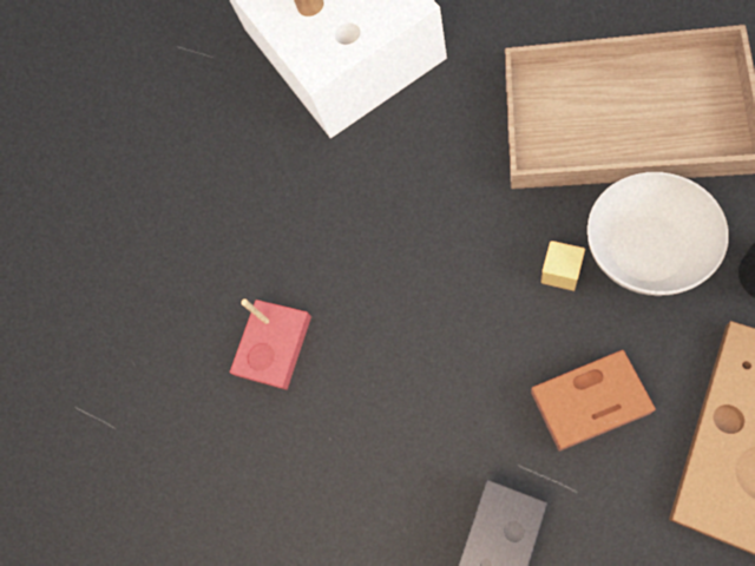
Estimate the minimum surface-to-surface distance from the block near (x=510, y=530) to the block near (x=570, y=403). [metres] roughly 0.041 m
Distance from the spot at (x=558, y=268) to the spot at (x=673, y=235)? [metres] roughly 0.102 m
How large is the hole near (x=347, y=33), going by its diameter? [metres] roughly 0.025 m
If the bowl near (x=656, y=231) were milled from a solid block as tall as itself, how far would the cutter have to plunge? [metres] roughly 0.035 m
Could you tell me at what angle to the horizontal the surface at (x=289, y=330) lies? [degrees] roughly 0°
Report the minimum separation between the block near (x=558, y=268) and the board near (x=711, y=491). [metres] roughly 0.118 m
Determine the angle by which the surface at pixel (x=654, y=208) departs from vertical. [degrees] roughly 45°
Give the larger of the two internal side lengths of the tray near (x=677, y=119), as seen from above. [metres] roughly 0.197 m
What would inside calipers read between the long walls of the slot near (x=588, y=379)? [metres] roughly 0.011 m
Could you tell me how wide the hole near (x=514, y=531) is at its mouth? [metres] roughly 0.014 m
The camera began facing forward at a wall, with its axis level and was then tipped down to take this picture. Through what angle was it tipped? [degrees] roughly 68°
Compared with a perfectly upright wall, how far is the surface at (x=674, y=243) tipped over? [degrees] roughly 90°
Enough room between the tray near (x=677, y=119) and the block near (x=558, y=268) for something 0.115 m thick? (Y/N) N
